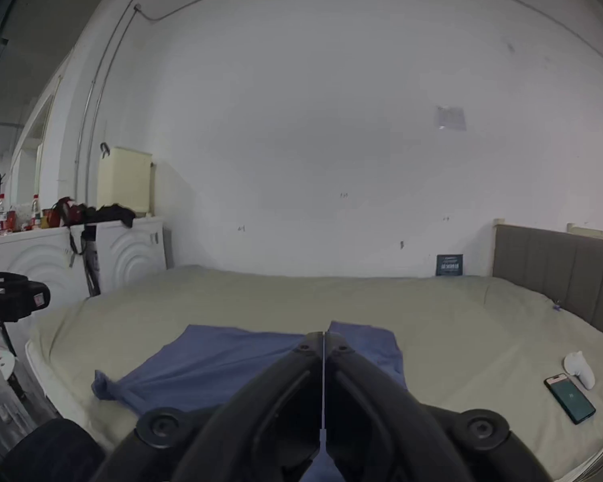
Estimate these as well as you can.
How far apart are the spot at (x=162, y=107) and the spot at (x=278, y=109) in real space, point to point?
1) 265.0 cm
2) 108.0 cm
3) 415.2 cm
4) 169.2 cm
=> 2)
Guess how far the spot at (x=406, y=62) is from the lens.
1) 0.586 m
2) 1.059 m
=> 2)
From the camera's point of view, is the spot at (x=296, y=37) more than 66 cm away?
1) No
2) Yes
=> 2)
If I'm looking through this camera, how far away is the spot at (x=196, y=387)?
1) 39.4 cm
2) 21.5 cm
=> 1)
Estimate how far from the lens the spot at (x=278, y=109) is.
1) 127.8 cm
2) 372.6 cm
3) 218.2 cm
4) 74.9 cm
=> 1)
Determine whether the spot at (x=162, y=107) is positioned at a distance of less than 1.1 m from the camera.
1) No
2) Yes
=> 1)
